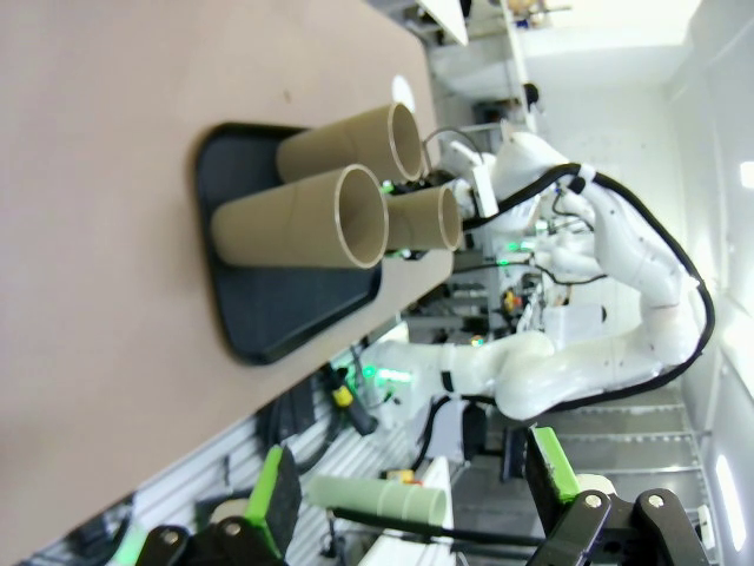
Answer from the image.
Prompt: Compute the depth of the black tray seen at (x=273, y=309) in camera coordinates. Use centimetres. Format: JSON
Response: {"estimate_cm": 48.5}

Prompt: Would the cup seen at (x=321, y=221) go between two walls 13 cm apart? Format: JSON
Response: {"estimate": true}

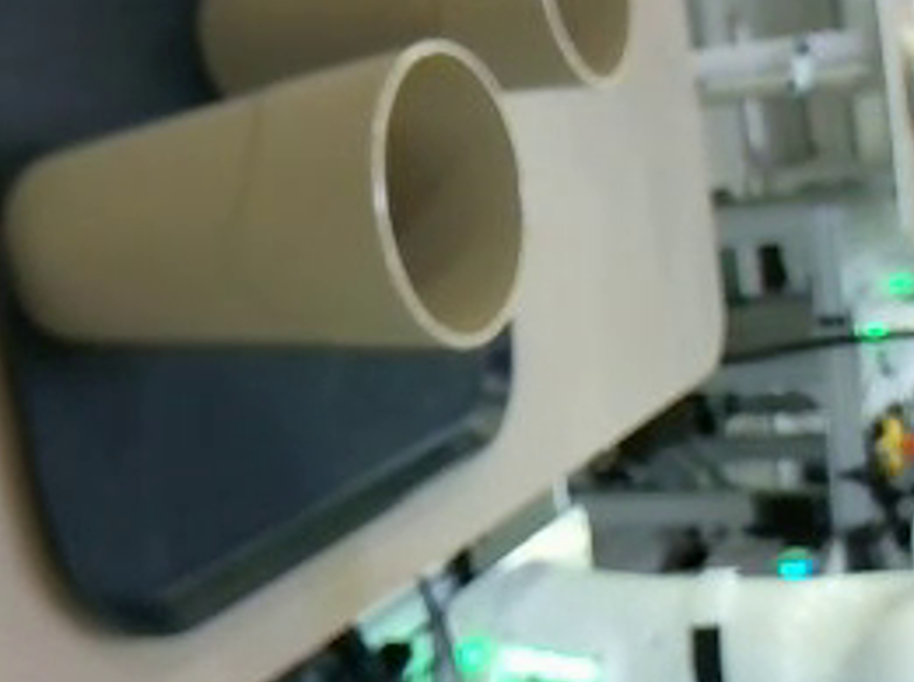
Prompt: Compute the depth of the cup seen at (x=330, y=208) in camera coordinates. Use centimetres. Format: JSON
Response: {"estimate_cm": 32.3}

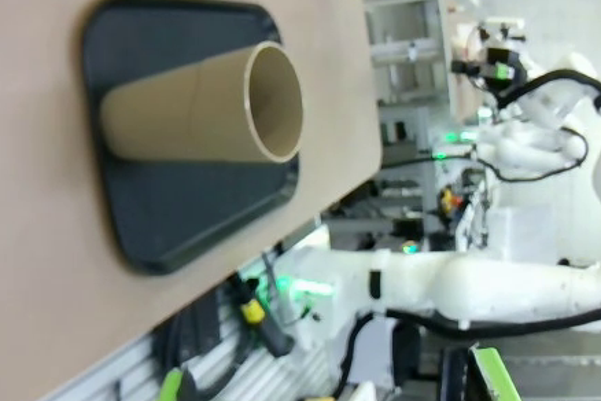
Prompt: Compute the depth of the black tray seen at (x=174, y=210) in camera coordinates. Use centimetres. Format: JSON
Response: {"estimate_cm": 48.6}

